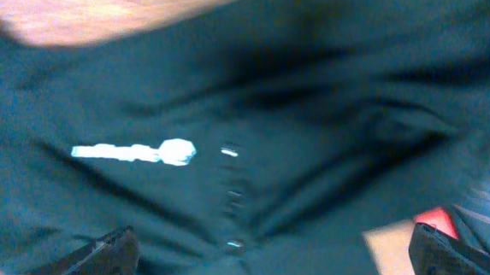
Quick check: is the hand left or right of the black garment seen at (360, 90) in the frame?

left

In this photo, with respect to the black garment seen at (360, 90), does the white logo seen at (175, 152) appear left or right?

left

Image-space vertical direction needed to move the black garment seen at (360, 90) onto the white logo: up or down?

down

